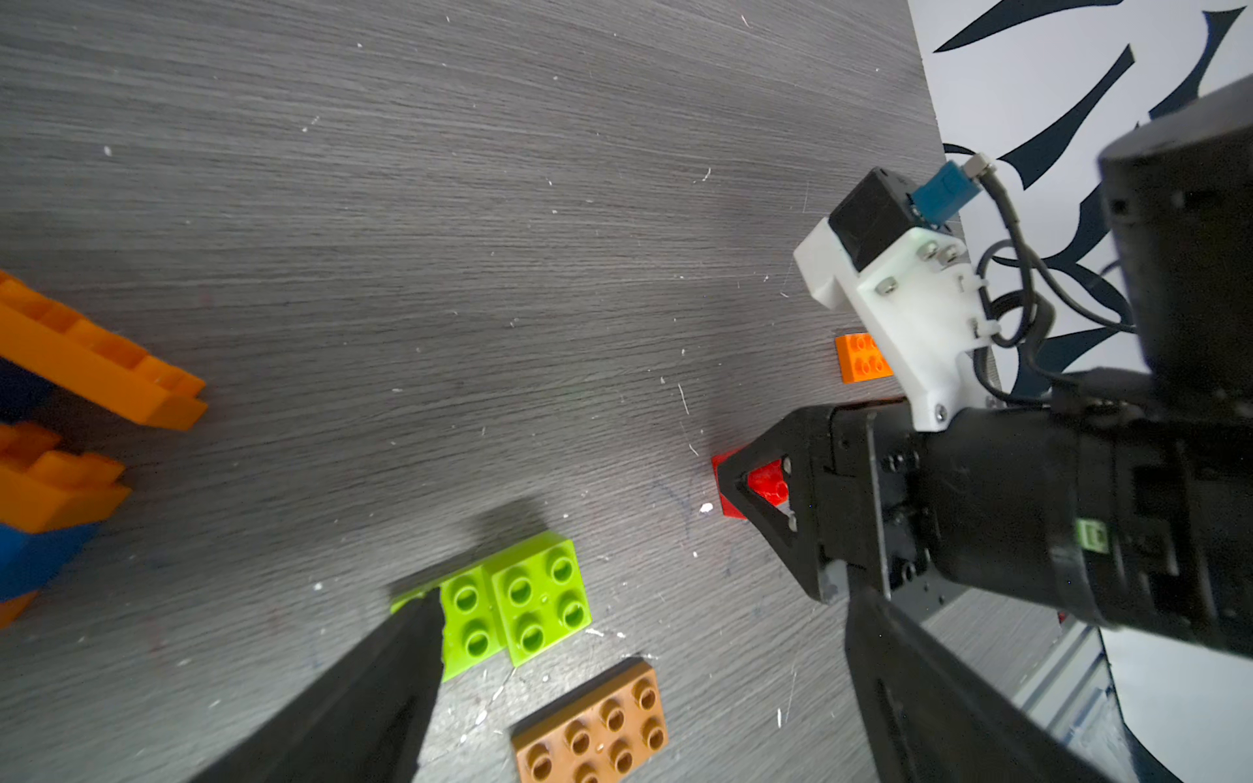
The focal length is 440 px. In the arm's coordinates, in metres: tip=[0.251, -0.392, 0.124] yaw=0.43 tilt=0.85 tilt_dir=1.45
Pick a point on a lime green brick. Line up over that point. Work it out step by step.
Lime green brick: at (536, 603)
Going straight down, the gripper lands at: (527, 571)
Offset right in the picture ≈ 0.004 m
Offset up in the picture ≈ -0.011 m
Picture right, in the arm's axes = (cos(yaw), sin(yaw)) = (cos(0.43), sin(0.43)) = (0.909, 0.417)
Picture up, in the arm's axes = (-sin(yaw), cos(yaw)) = (-0.417, 0.909)
Move = offset right * picture right + offset up * picture up = 0.004 * (0.909, 0.417) + (-0.011) * (-0.417, 0.909) = (0.008, -0.008) m
New position = tip + move = (0.251, -0.392) + (0.008, -0.008) = (0.259, -0.400) m
Length of the move = sqrt(0.008^2 + (-0.008)^2) = 0.011 m
Lined up before the move (within 0.02 m)? 0.011 < 0.02, so yes
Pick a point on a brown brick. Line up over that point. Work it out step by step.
Brown brick: at (597, 726)
Going straight down, the gripper lands at: (527, 571)
Offset right in the picture ≈ 0.039 m
Offset up in the picture ≈ -0.063 m
Picture right, in the arm's axes = (cos(yaw), sin(yaw)) = (cos(0.43), sin(0.43)) = (0.909, 0.417)
Picture up, in the arm's axes = (-sin(yaw), cos(yaw)) = (-0.417, 0.909)
Move = offset right * picture right + offset up * picture up = 0.039 * (0.909, 0.417) + (-0.063) * (-0.417, 0.909) = (0.062, -0.041) m
New position = tip + move = (0.251, -0.392) + (0.062, -0.041) = (0.313, -0.433) m
Length of the move = sqrt(0.062^2 + (-0.041)^2) = 0.074 m
Lined up before the move (within 0.02 m)? 0.074 >= 0.02, so no
